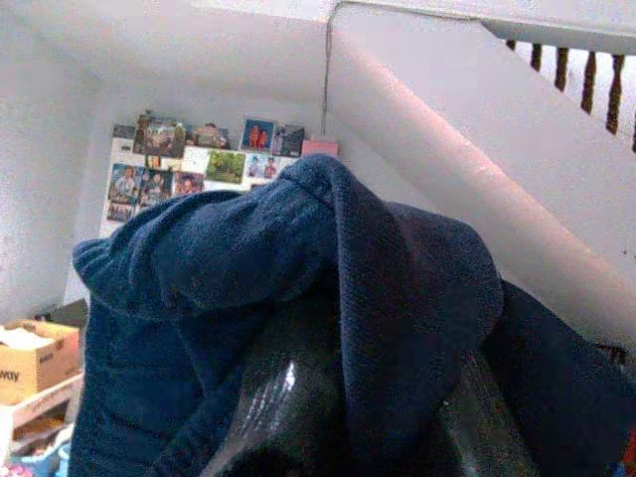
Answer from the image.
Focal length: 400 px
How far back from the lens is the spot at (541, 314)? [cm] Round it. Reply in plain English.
9cm, roughly.

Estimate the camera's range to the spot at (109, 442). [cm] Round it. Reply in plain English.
It's about 11cm away.

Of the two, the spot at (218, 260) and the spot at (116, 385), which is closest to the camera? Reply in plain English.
The spot at (218, 260) is closer to the camera.

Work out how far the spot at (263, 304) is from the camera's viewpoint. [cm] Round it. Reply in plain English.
Approximately 8cm.

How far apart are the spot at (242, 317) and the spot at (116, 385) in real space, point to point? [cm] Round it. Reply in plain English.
Approximately 5cm.

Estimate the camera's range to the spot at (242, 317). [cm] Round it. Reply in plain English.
Roughly 8cm from the viewpoint.

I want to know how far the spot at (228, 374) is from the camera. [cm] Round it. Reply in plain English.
8cm, roughly.

